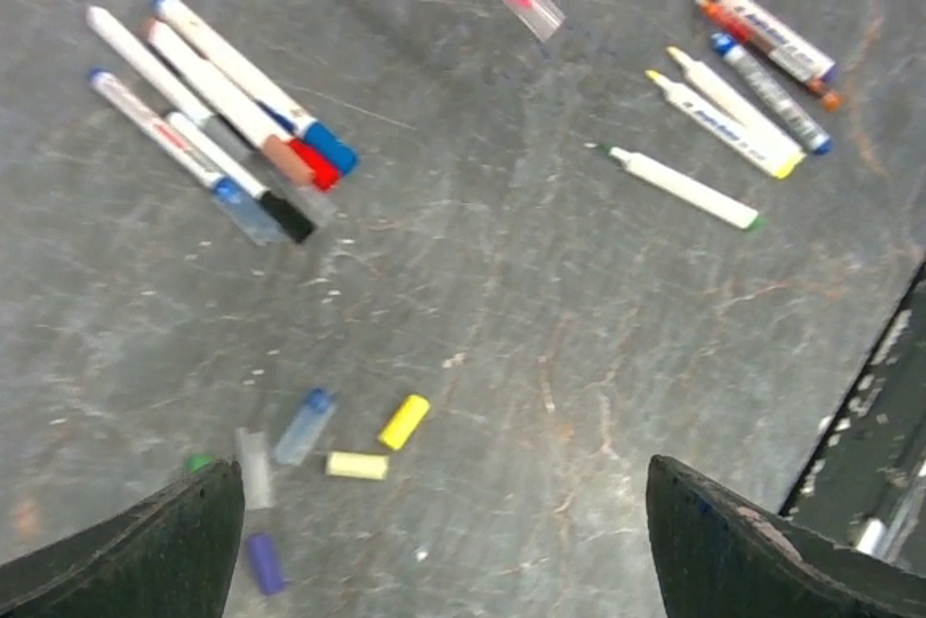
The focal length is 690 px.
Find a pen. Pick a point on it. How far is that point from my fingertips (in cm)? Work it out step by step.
Where the fingertips would meet: at (441, 473), depth ≈ 14.9 cm
Pen: at (682, 96), depth ≈ 44.2 cm
Forward = object depth - fingertip depth = 44.2 - 14.9 = 29.3 cm
Right of the fingertips ≈ 15.1 cm
Down from the fingertips ≈ -20.4 cm
Straight-line distance = sqrt(forward^2 + right^2 + down^2) = sqrt(29.3^2 + 15.1^2 + (-20.4)^2) = 38.8 cm
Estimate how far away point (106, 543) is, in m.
0.096
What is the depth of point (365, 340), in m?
0.387
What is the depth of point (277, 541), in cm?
36.2
